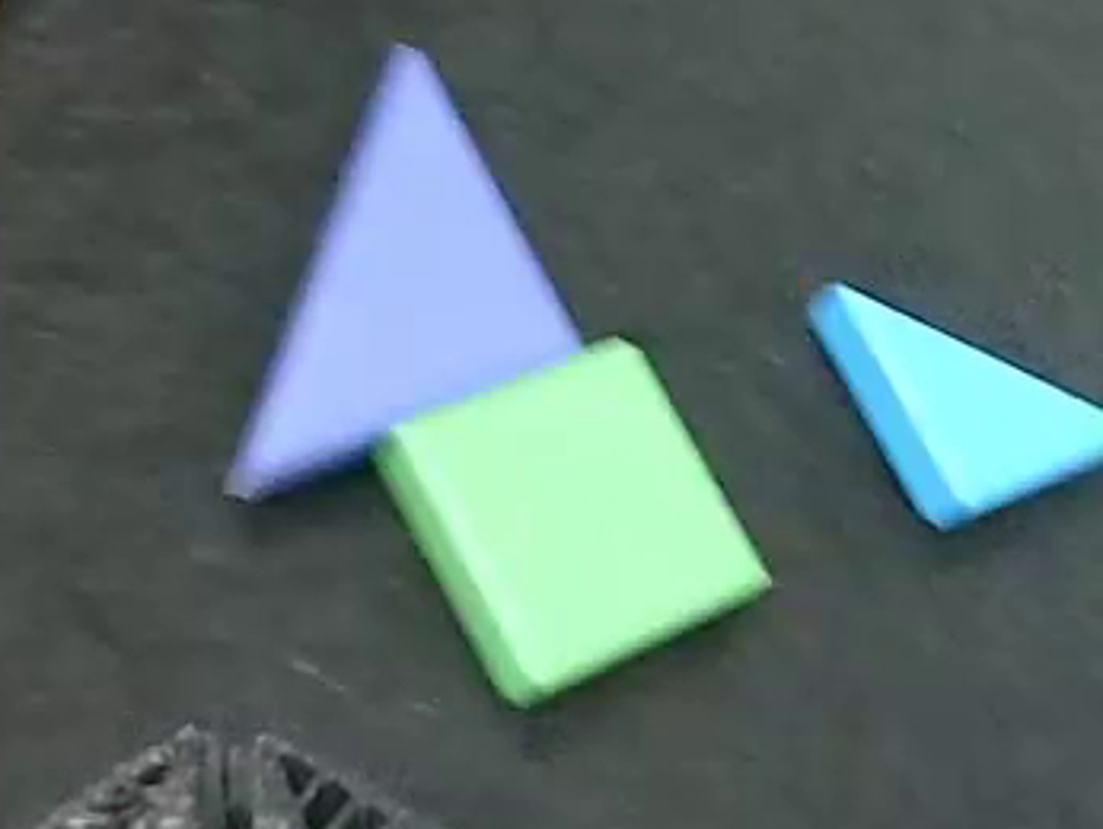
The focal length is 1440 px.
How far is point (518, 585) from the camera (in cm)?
16.7
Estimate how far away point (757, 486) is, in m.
0.191
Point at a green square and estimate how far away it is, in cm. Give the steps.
Position in the image: (572, 514)
Edges: (505, 385), (639, 653)
Apparent span = √((639 − 505)² + (653 − 385)²) = 300 px
Real span ≈ 3.6 cm
Depth = focal length × real span ÷ apparent span = 1440 × 3.6 ÷ 300 = 17.3 cm
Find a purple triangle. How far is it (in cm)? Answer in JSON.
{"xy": [403, 275], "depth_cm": 17.8}
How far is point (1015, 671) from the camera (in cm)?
19.2
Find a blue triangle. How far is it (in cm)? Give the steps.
Position in the image: (954, 416)
Edges: (910, 502), (986, 351)
Apparent span = √((986 − 910)² + (502 − 351)²) = 169 px
Real span ≈ 2.4 cm
Depth = focal length × real span ÷ apparent span = 1440 × 2.4 ÷ 169 = 20.4 cm
